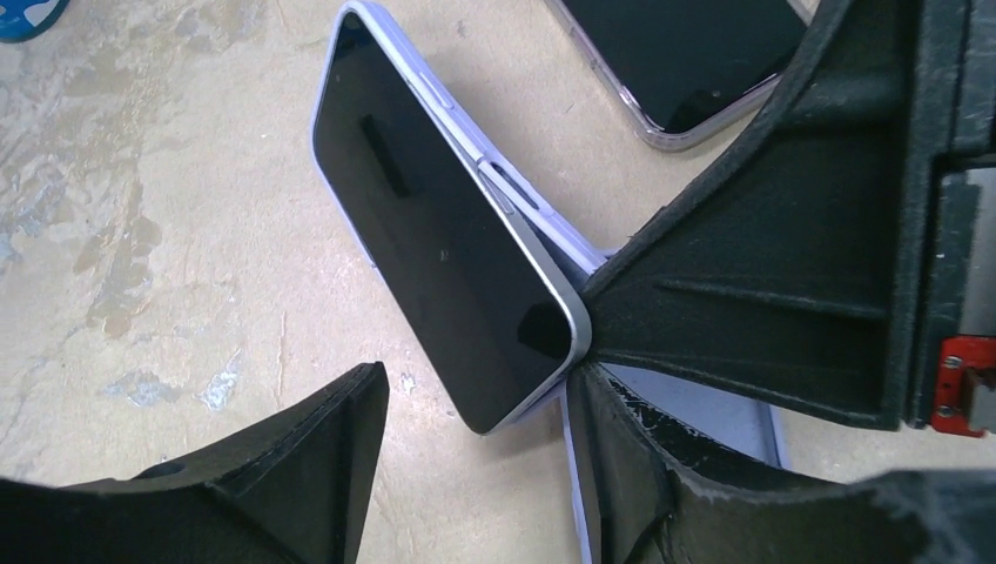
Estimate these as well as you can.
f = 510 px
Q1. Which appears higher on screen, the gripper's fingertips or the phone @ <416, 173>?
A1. the phone @ <416, 173>

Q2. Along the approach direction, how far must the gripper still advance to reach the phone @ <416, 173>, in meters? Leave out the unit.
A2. 0.055

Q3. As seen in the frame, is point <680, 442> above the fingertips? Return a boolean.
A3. false

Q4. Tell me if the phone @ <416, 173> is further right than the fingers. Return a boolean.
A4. false

